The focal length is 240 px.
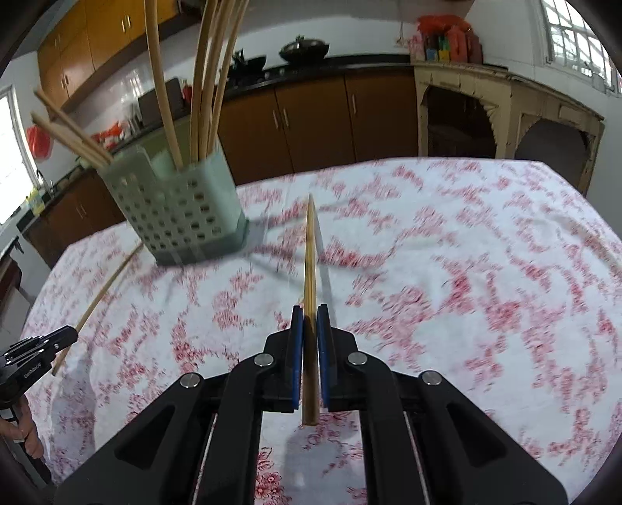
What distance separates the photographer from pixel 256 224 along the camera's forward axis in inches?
10.87

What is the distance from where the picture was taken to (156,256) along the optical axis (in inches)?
9.67

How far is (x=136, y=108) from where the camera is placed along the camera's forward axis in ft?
4.426

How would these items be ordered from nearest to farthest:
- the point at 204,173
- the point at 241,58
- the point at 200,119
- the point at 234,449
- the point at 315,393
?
1. the point at 234,449
2. the point at 315,393
3. the point at 200,119
4. the point at 204,173
5. the point at 241,58

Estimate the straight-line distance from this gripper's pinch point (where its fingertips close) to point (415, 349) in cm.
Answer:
7.5

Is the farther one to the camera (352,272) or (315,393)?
(352,272)

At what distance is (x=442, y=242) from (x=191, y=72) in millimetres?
2020

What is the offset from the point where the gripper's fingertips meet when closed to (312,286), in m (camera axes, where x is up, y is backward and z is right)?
(0.017, -0.010, 0.000)

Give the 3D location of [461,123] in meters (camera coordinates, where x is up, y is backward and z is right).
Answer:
(0.719, -1.001, 0.839)

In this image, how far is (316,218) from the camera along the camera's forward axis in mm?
265

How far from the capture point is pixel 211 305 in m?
0.199

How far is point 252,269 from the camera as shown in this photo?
0.224 meters

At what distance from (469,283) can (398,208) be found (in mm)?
122

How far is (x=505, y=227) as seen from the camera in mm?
203

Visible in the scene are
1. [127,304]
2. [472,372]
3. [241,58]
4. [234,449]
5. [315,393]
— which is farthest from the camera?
[241,58]

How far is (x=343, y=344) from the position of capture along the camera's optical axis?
0.284 feet

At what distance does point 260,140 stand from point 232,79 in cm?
49.0

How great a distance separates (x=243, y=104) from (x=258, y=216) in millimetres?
1131

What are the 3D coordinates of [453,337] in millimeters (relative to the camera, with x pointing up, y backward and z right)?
(-60, -139, 100)

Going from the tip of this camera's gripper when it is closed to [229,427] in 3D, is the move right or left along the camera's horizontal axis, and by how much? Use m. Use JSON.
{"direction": "left", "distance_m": 0.022}

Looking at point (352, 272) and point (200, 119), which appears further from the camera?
point (352, 272)

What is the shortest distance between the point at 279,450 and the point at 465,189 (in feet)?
1.120

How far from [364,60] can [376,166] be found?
64.09 inches

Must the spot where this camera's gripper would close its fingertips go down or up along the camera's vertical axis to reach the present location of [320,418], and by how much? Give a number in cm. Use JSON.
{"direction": "down", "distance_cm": 6.3}

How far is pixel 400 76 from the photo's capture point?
3.211 feet

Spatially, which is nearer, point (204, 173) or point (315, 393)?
point (315, 393)

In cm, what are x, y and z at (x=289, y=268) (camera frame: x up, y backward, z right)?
(-1.5, -21.7, -1.9)
